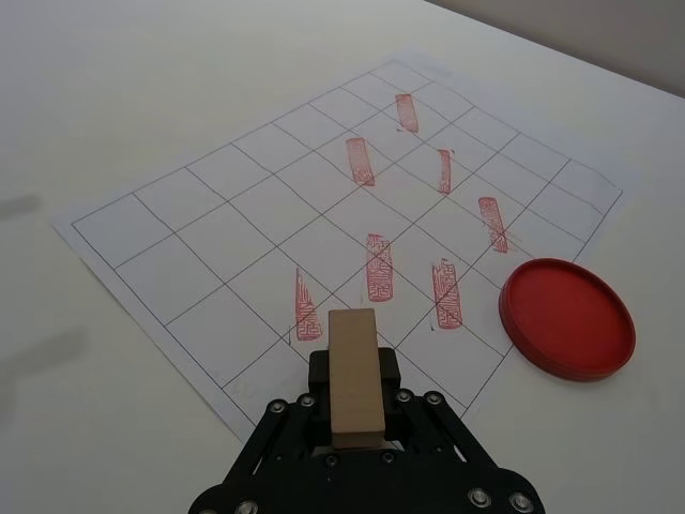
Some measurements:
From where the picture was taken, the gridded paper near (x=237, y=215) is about 22.5 cm away.
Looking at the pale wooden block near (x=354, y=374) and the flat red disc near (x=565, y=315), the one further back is the flat red disc.
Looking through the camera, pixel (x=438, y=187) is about 25.3 cm away.
